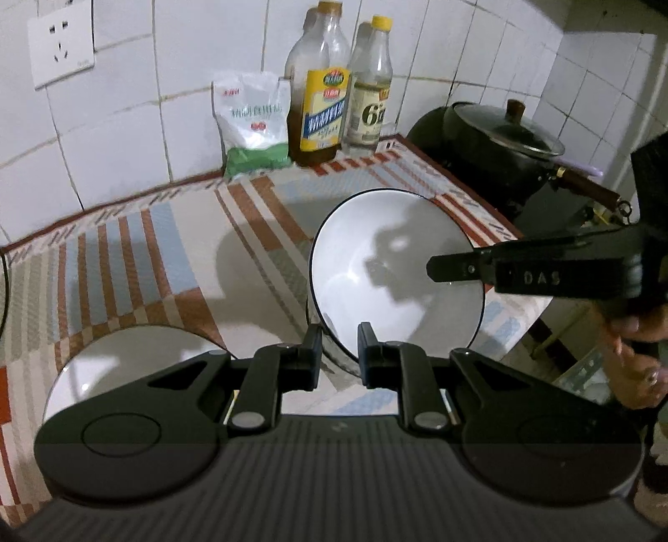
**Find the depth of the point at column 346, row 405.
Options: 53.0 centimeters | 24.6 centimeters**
24.6 centimeters

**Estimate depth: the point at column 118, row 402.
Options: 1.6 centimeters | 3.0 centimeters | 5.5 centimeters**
5.5 centimeters

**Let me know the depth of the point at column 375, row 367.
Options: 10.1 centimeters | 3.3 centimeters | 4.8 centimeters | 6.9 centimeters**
10.1 centimeters

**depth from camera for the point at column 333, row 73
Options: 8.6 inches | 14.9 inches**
14.9 inches

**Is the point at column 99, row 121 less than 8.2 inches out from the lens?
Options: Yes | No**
No

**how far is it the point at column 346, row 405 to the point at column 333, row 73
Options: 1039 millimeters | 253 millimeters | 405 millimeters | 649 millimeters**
405 millimeters

